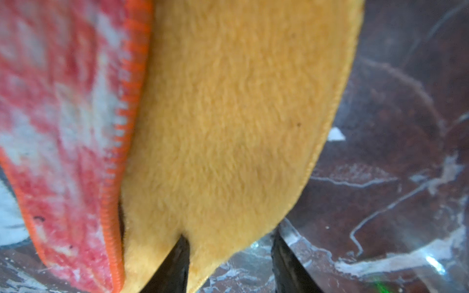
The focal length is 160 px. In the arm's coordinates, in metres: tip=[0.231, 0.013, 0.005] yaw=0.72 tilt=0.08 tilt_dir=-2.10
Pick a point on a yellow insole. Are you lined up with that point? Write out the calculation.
Yellow insole: pixel (228, 113)
Spot straight below the gripper: (229, 241)
Offset right in the image ≈ -0.001 m
Offset up in the image ≈ 0.071 m
Image right, in the arm's axes = (cos(yaw), sin(yaw)) = (cos(0.72), sin(0.72)) = (0.752, 0.659)
Image up, in the arm's axes = (-sin(yaw), cos(yaw)) = (-0.659, 0.752)
Move = offset right × image right + offset up × image up = -0.001 × (0.752, 0.659) + 0.071 × (-0.659, 0.752) = (-0.048, 0.053) m
New position = tip + move = (0.231, 0.013) + (-0.048, 0.053) = (0.183, 0.066) m
Distance to move = √((-0.048)² + 0.053²) = 0.072 m
Lined up (within 0.02 m)? 0.072 ≥ 0.02, so no
